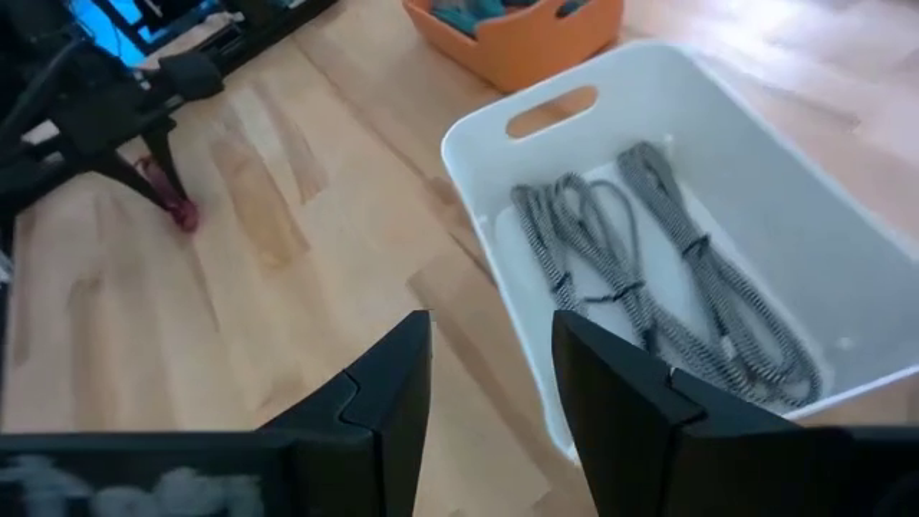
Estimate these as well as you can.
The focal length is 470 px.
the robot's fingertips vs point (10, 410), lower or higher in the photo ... Higher.
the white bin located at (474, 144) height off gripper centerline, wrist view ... Up: 2.1 cm.
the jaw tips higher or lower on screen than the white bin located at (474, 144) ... Lower.
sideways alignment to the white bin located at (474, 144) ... Left: 0.2 cm.
